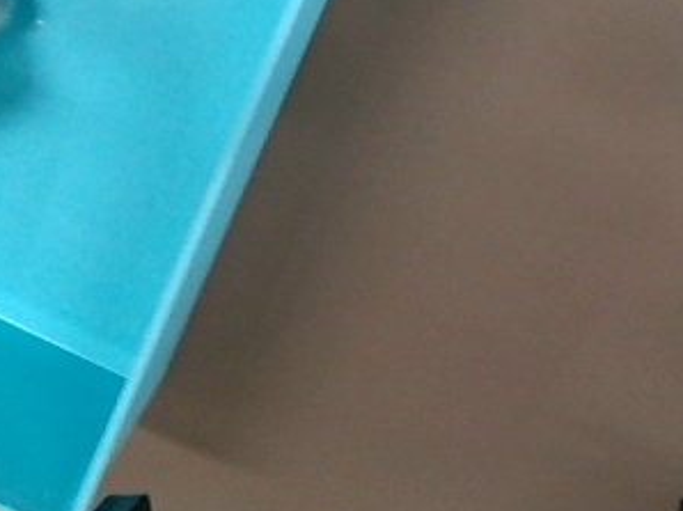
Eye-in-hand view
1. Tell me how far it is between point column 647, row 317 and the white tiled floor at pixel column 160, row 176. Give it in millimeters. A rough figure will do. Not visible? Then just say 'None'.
None
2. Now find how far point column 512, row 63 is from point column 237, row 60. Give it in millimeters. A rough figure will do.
It's about 122 mm.
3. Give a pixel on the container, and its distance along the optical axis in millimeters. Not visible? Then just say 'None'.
column 262, row 88, 300 mm
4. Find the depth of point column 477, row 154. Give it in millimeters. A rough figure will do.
396 mm from the camera.
